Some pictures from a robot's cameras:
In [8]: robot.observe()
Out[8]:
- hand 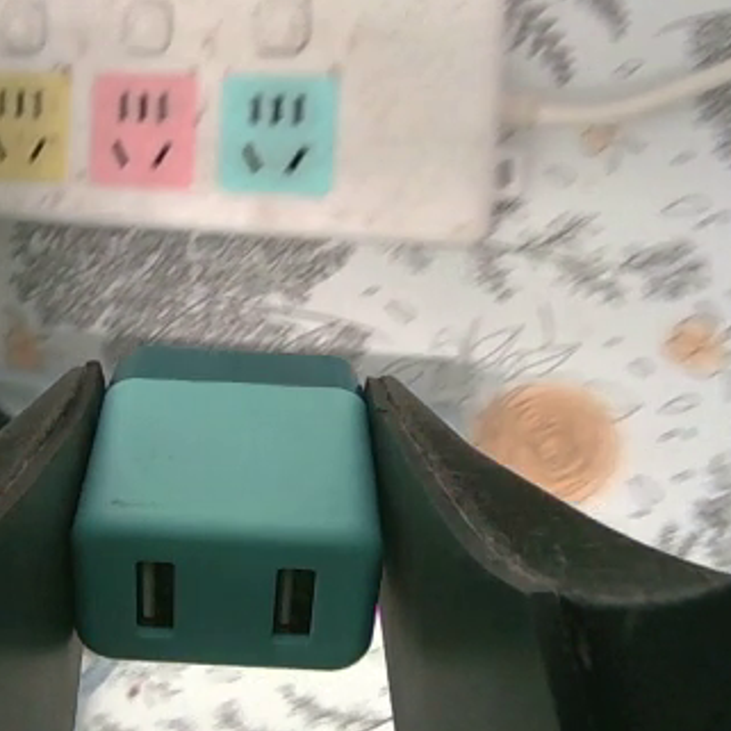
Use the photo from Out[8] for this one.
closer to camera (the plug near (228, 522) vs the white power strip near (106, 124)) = the plug
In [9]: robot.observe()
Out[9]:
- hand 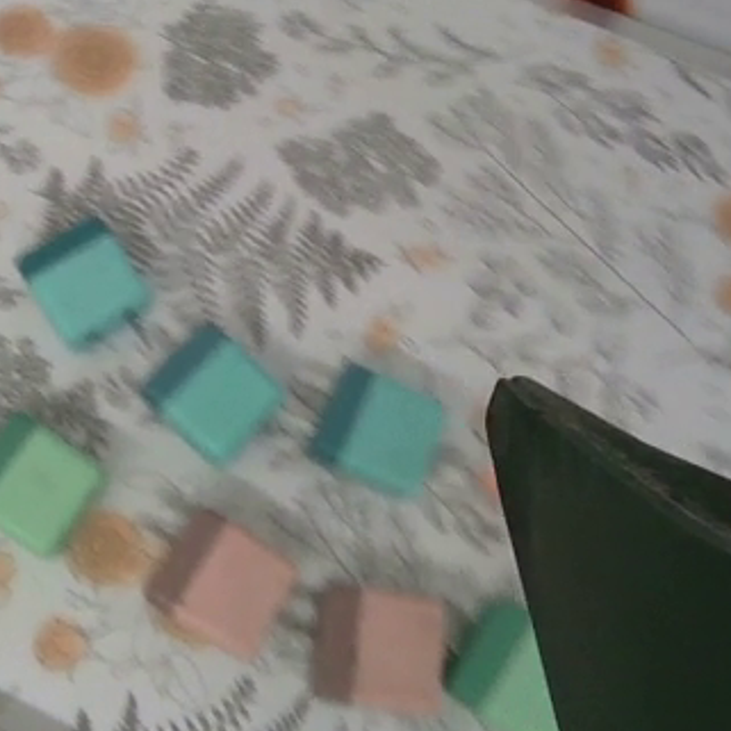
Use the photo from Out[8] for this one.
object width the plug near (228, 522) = 3.9 cm
